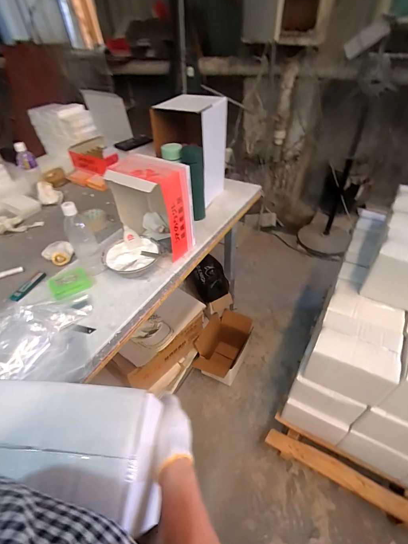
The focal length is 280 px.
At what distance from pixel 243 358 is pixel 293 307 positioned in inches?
21.22

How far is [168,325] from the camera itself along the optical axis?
109.1 centimetres

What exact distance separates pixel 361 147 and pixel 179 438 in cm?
249.0

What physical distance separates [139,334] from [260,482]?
77.0 cm

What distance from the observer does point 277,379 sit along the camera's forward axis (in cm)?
133.9

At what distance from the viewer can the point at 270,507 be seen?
0.978m

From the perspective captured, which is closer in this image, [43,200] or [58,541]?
[58,541]

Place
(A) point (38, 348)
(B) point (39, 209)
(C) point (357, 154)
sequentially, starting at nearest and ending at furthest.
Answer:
(A) point (38, 348), (B) point (39, 209), (C) point (357, 154)

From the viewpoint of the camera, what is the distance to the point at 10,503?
0.192 metres

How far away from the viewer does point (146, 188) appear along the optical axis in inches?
26.33

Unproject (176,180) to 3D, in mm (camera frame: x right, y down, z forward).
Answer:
(-67, -219, 697)

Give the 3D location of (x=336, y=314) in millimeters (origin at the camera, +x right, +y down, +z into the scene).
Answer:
(430, 142, 882)

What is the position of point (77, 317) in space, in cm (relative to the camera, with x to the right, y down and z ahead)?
(-31.4, 11.6, 67.6)

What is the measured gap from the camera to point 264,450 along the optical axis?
1.108 m

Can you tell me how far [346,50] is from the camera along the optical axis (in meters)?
1.941

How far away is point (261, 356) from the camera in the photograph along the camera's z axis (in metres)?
1.453

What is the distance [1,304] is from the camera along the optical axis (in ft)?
2.457

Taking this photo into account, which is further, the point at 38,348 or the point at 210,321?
the point at 210,321

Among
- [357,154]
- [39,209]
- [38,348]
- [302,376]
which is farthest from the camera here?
[357,154]

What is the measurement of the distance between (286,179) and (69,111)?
5.833 feet

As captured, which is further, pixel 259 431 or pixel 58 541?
pixel 259 431

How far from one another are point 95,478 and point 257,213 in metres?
2.583

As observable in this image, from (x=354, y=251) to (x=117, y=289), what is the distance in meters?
0.927
